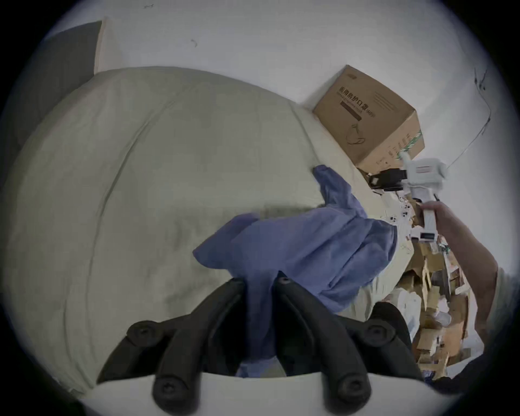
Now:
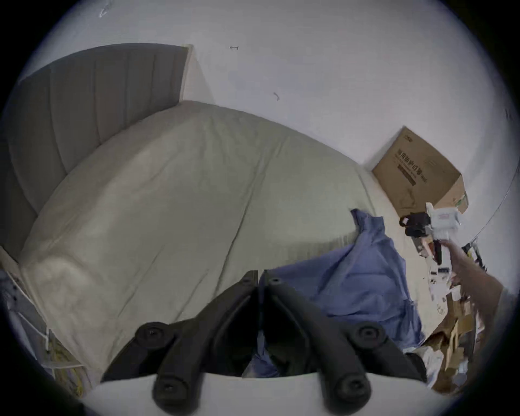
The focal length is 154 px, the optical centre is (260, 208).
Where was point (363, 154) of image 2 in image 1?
[300, 93]
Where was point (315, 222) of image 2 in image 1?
[216, 154]
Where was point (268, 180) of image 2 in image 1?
[161, 120]
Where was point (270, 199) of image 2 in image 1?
[157, 138]
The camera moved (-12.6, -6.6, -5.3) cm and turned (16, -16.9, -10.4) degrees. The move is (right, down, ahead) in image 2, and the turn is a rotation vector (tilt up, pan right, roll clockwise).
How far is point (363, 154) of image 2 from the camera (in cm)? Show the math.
Match in image 1: (300, 93)
Lens distortion: too large to triangulate
Estimated depth ≈ 96.5 cm
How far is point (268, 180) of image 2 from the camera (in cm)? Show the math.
Match in image 1: (161, 120)
Lens distortion: too large to triangulate
Estimated depth ≈ 42.8 cm
